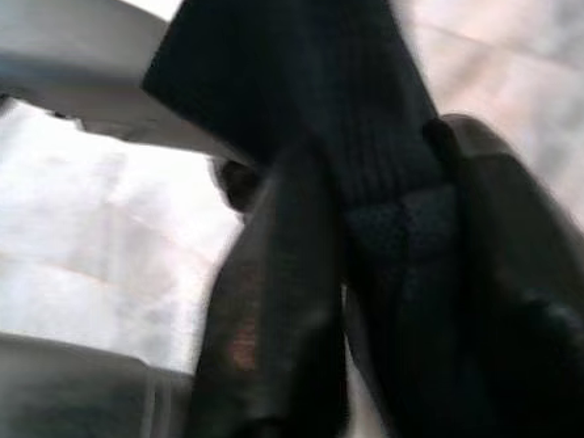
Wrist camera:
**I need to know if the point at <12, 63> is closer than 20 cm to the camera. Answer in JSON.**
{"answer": false}

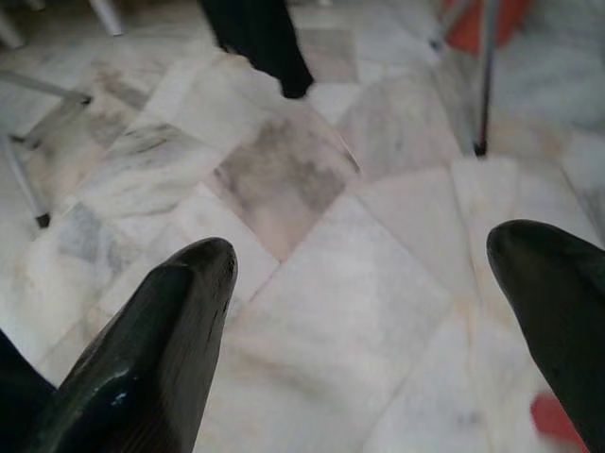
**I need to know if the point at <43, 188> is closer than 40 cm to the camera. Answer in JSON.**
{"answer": false}

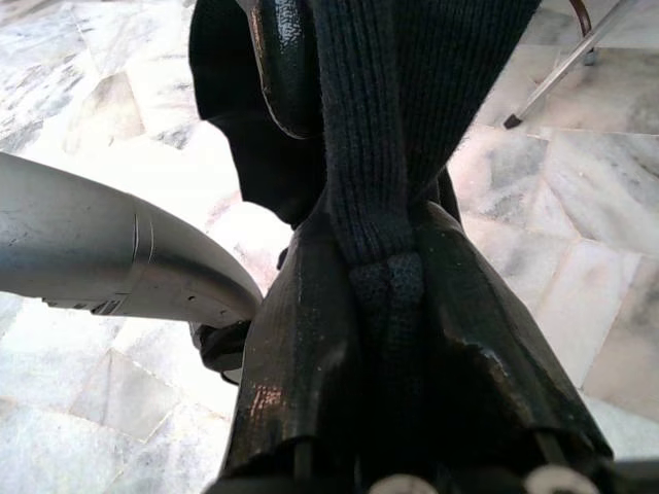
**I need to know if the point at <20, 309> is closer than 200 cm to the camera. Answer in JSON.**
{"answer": true}

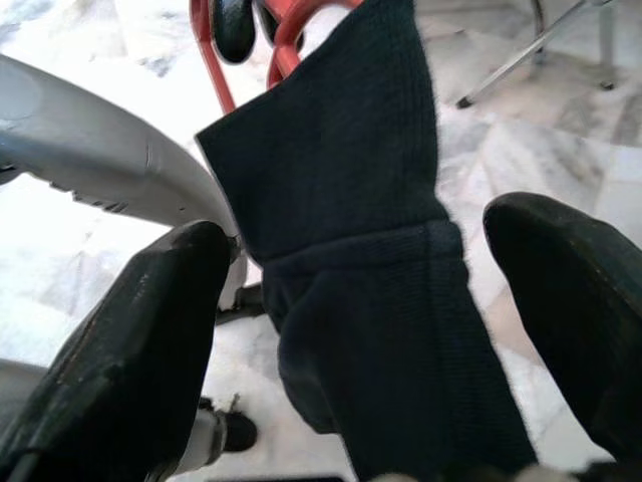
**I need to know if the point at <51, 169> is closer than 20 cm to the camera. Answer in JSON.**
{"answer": false}

